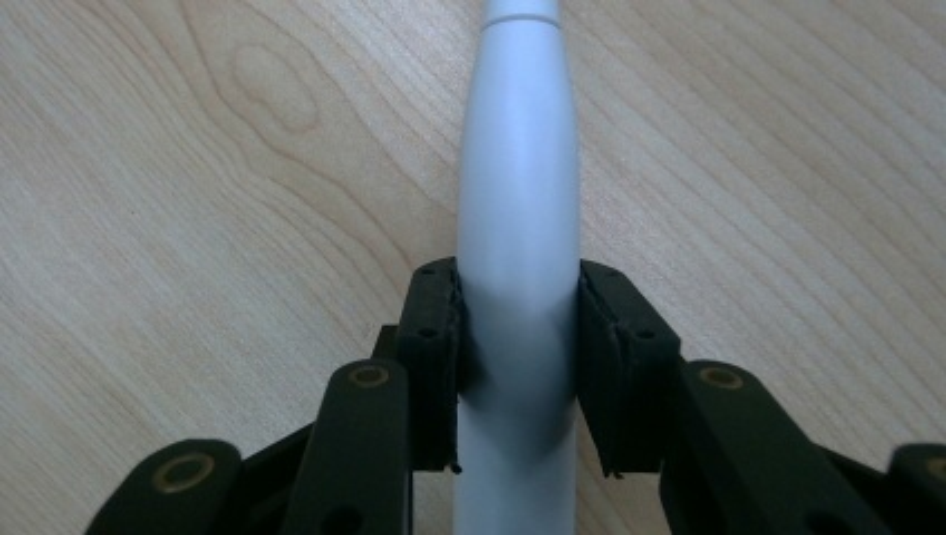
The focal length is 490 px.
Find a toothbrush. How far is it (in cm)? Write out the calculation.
Pixel: (516, 226)
Endpoints: (458, 267), (576, 268)
Size in pixels = √((576 − 458)² + (268 − 267)²) = 118 px
True size ≈ 2.1 cm
Depth = focal length × true size / size in pixels = 490 × 2.1 / 118 = 8.7 cm
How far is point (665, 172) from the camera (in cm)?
10.9
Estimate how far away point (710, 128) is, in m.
0.108
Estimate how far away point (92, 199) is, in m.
0.113
